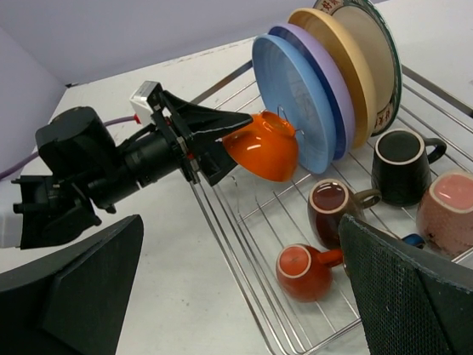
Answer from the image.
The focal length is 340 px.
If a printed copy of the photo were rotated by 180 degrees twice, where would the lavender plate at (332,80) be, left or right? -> Right
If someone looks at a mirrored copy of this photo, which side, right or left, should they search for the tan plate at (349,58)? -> Left
